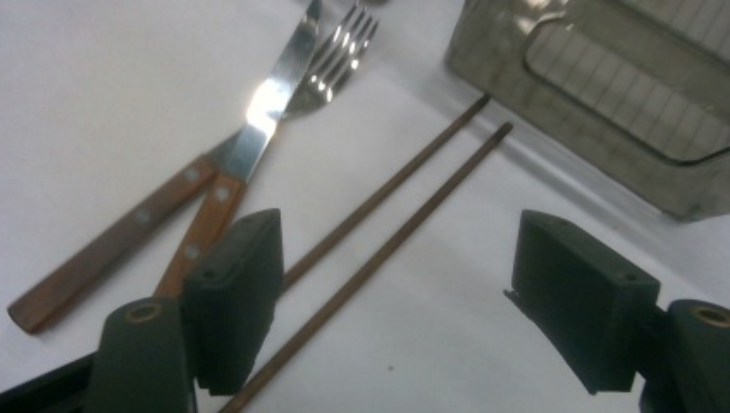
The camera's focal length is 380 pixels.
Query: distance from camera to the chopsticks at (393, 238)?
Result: 17.5 cm
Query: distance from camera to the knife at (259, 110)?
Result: 18.4 cm
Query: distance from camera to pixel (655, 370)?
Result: 6.3 cm
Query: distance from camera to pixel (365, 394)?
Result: 15.7 cm
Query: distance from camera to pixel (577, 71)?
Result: 15.2 cm
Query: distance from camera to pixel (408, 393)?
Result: 15.9 cm
